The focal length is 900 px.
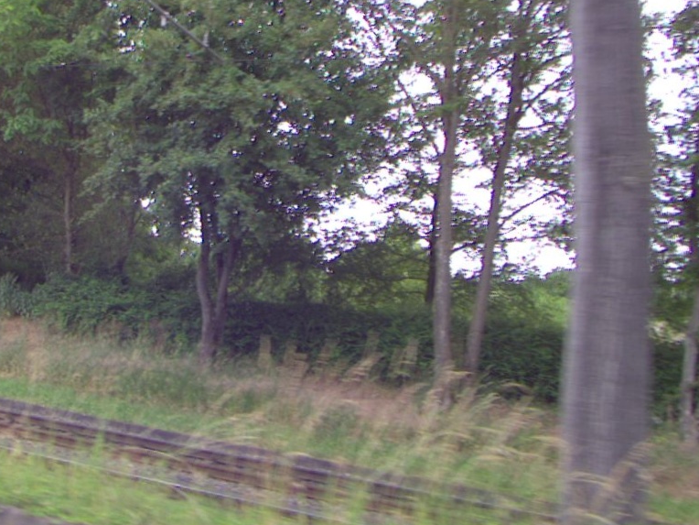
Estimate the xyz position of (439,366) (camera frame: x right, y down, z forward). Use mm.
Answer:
(1580, 1844, 17183)

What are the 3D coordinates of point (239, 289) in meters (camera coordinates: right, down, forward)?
(-2.78, 0.66, 22.78)

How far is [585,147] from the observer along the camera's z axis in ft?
17.6

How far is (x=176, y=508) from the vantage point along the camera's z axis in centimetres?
940

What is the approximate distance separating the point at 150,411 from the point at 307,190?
509 centimetres

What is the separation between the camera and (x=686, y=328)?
16.8 m

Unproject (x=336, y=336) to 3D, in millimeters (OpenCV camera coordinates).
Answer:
(-327, 1529, 19635)

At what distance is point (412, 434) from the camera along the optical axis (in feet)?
51.0

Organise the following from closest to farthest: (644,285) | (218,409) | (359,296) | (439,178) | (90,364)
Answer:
(644,285) → (218,409) → (90,364) → (439,178) → (359,296)

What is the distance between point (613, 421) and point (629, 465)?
0.23m

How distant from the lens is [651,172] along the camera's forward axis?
5.25 m

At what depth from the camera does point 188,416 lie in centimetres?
1584

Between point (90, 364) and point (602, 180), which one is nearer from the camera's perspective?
point (602, 180)

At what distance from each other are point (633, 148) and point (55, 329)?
18.4 metres

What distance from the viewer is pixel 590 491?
5147 millimetres

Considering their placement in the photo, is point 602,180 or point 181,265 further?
point 181,265

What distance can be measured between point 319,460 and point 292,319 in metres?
6.35

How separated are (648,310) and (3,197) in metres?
24.5

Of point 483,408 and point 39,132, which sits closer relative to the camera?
point 483,408

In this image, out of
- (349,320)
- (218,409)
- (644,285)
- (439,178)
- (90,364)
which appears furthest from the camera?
(439,178)

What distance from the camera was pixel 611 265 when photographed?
519 centimetres

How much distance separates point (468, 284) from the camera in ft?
73.7

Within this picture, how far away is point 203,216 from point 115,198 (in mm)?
1884
